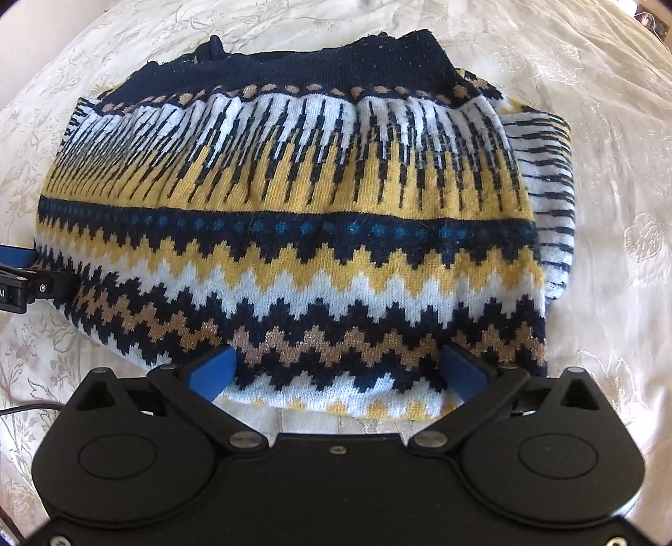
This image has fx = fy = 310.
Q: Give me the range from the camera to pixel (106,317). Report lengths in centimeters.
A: 13.6 cm
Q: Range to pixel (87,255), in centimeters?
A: 15.4 cm
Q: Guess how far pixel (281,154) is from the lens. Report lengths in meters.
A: 0.152 m
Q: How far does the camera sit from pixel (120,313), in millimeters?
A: 137 mm
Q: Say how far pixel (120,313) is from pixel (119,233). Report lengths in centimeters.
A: 5.0 cm
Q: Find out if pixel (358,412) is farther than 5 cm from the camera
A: Yes
